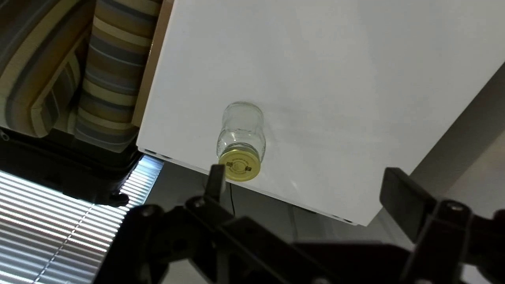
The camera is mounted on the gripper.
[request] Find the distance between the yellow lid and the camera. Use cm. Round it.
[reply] 44cm.
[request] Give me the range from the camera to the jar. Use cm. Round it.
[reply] 45cm.
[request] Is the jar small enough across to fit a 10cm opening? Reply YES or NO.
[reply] YES.
